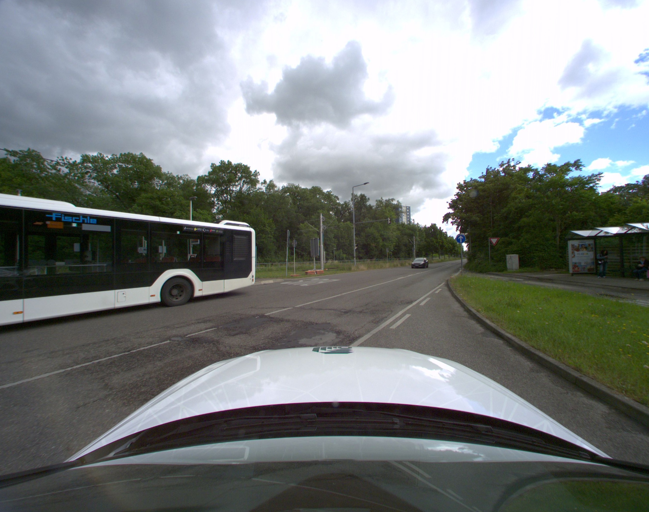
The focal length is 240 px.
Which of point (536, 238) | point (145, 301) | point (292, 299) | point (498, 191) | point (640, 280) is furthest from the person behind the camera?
point (498, 191)

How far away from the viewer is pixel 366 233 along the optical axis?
261 feet

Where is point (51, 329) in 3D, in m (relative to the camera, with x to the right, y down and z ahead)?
(-6.40, 1.71, 5.61)

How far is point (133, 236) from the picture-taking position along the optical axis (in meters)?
8.92

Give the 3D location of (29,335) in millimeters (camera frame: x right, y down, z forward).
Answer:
(-6439, 1711, 5225)

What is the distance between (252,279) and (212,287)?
176 centimetres

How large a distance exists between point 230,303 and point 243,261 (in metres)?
2.29

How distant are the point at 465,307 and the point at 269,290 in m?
8.55

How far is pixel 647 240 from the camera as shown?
12998 mm

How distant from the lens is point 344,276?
1981cm

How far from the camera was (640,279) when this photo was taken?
38.8 feet

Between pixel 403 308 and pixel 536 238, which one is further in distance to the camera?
pixel 536 238

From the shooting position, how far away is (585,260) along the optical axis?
14.9 m

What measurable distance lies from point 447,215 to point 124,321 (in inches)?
1485

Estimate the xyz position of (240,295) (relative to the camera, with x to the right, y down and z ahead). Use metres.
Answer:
(-3.80, 1.75, 10.42)

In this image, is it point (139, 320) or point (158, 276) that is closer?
point (139, 320)

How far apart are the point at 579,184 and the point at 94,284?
1078 inches

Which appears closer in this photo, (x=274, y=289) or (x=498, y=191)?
(x=274, y=289)

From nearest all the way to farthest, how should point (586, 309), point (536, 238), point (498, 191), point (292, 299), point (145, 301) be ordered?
1. point (586, 309)
2. point (145, 301)
3. point (292, 299)
4. point (536, 238)
5. point (498, 191)

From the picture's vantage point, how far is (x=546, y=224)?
69.3 feet

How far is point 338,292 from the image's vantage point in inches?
423

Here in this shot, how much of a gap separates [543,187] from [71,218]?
92.9ft

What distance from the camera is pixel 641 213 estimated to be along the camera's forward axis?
525 inches
